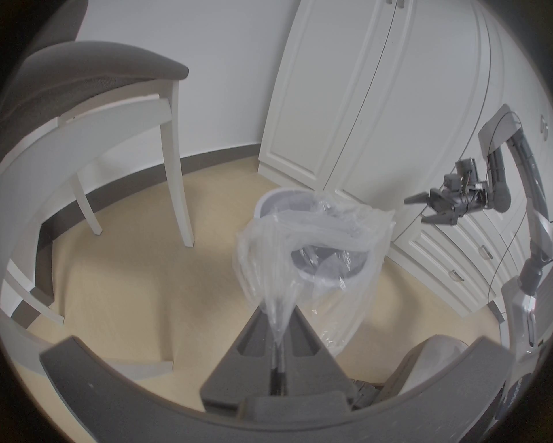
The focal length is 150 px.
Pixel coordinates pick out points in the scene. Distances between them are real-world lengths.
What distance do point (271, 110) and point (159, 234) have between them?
0.710 m

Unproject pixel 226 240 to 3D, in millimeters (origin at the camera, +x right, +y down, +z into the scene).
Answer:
(-166, 58, 477)

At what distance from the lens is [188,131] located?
56.7cm

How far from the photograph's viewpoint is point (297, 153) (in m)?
0.653

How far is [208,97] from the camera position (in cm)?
52.3

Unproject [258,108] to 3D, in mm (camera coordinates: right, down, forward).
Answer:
(-113, -719, 795)

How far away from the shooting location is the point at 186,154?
634 millimetres

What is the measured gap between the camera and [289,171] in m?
0.725

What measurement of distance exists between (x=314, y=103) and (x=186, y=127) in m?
0.569

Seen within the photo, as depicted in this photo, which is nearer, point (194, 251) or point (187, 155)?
point (194, 251)

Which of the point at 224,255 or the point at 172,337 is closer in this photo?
the point at 172,337

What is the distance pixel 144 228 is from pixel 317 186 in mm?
727

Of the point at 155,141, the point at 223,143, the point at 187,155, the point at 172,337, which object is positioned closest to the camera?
the point at 172,337

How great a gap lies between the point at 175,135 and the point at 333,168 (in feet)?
1.877

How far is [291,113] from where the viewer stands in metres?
0.572

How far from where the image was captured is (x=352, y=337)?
0.329 m

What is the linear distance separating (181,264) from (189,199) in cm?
30.7

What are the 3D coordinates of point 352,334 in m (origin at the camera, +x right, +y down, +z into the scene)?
(0.214, 0.315, 0.333)

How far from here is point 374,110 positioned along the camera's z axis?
0.388 meters

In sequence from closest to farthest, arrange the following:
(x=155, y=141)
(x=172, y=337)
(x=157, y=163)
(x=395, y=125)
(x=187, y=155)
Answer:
(x=172, y=337) < (x=395, y=125) < (x=155, y=141) < (x=157, y=163) < (x=187, y=155)

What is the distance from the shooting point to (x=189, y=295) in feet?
1.060

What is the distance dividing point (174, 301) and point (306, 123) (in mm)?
773

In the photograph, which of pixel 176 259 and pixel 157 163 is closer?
pixel 176 259
